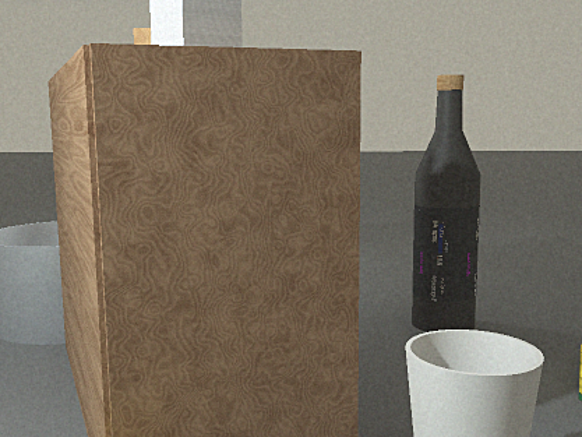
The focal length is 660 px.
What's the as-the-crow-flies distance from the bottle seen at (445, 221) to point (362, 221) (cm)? Estimated: 87.1 cm.
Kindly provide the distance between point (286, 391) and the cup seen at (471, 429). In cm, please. Close to 12.3 cm.
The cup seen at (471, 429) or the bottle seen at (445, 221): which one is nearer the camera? Looks like the cup.
